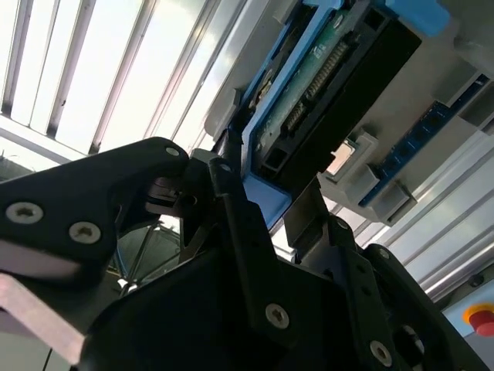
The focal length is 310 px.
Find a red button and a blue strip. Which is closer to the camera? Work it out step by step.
Red button: pixel (481, 320), depth ≈ 33.7 cm
Blue strip: pixel (440, 114), depth ≈ 24.0 cm
Compare the depths: 24.0 < 33.7
Closer to the camera: blue strip
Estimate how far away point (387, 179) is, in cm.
26.2
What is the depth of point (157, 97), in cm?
26.4
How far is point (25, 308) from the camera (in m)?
0.061
